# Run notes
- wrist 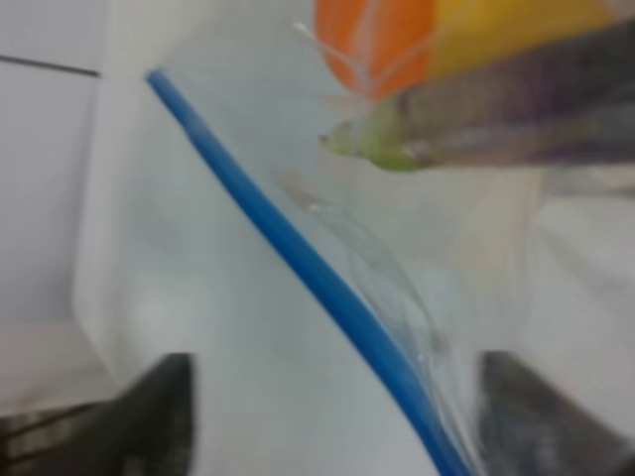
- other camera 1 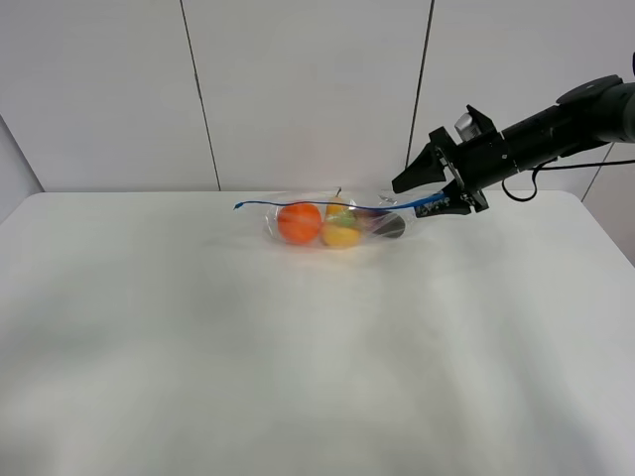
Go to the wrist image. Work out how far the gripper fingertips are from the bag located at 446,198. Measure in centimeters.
The gap is 22.2 cm.
